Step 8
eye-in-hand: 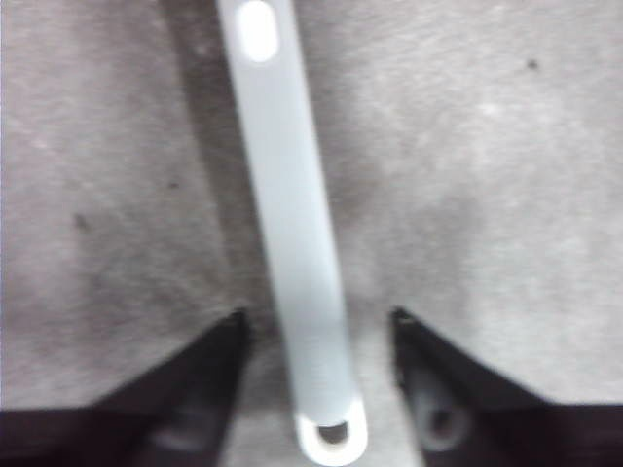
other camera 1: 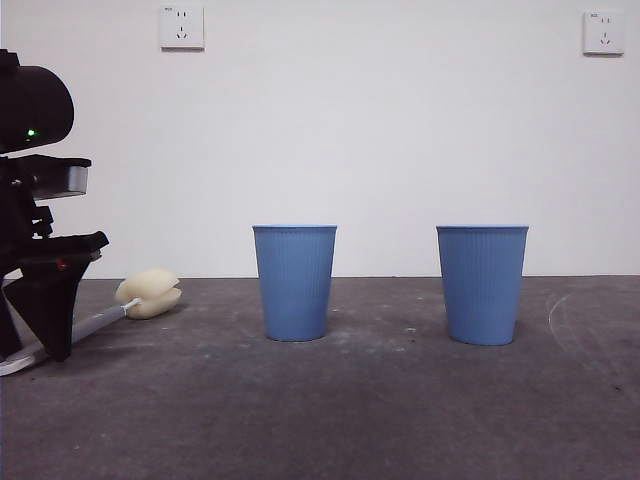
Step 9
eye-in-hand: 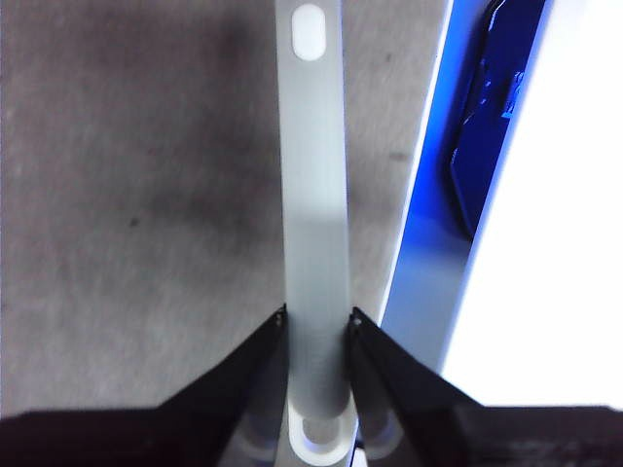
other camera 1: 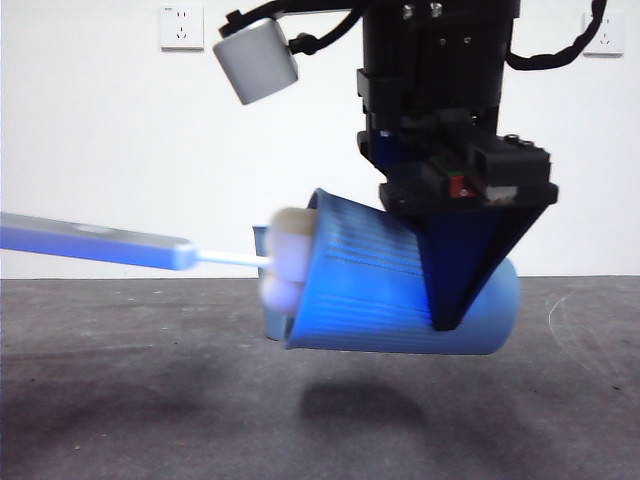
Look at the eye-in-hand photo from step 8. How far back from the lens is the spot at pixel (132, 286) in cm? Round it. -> I'd say 13 cm.
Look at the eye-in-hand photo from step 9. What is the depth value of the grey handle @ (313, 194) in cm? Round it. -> Its depth is about 12 cm.
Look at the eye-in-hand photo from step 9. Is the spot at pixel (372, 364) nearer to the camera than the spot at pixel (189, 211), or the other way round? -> The spot at pixel (372, 364) is the nearer one.
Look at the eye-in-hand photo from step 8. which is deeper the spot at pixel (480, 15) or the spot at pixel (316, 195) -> The spot at pixel (480, 15) sits farther back.
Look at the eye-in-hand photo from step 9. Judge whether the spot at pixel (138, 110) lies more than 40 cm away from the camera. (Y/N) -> N.
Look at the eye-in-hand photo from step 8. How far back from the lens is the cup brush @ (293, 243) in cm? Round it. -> Roughly 12 cm.
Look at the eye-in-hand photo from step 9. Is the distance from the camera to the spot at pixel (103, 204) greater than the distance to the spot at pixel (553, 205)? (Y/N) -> Y.
